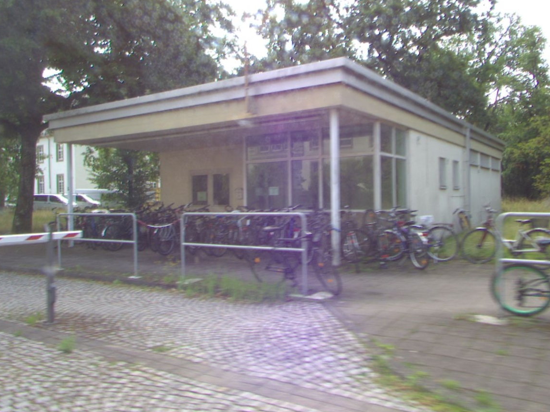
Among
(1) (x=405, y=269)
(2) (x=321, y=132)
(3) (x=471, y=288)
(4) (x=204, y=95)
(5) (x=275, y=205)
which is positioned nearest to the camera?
(3) (x=471, y=288)

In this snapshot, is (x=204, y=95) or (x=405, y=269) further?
(x=204, y=95)

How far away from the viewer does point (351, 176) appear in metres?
15.7

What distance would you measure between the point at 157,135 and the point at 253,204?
305cm

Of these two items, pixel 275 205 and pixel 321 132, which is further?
pixel 275 205

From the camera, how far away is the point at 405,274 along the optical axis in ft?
27.5

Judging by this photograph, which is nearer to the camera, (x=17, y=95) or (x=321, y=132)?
(x=321, y=132)

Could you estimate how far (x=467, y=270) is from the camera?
8623 mm

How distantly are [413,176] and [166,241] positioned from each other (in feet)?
21.5

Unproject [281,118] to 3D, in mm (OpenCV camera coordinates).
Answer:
(148, -1788, 9960)

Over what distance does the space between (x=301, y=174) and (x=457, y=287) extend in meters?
8.10

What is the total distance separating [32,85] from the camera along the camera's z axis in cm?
1524

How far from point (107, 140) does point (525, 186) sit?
125 feet

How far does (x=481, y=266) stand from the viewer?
8851 mm

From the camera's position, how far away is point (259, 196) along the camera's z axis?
43.6ft

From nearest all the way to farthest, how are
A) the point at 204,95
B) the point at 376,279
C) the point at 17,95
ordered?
1. the point at 376,279
2. the point at 204,95
3. the point at 17,95

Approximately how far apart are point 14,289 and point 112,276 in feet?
5.62

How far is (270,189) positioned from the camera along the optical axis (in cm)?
1245

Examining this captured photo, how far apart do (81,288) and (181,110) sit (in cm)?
464

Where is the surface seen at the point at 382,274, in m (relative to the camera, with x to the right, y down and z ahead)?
(1.91, 1.16, 8.34)

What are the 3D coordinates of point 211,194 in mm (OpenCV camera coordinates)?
(-2148, -376, 16125)

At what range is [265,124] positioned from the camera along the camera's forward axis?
1058 cm

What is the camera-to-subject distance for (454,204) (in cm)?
1571
